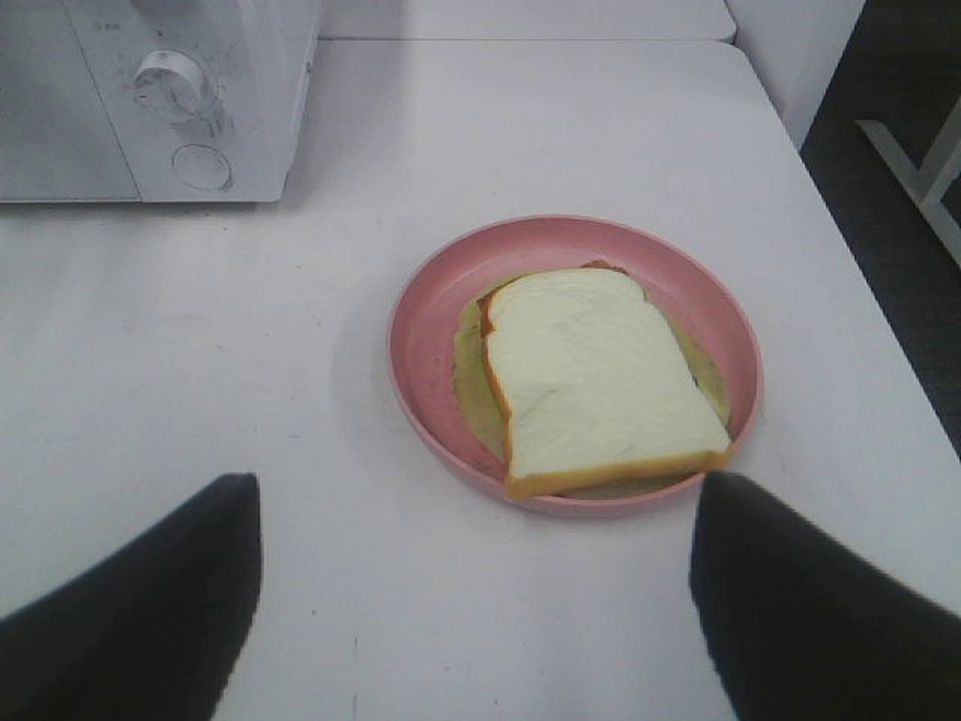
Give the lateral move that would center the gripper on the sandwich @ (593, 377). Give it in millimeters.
right: 63
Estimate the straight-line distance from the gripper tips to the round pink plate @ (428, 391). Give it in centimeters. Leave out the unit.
30.8
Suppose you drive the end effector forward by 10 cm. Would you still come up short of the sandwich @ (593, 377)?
yes
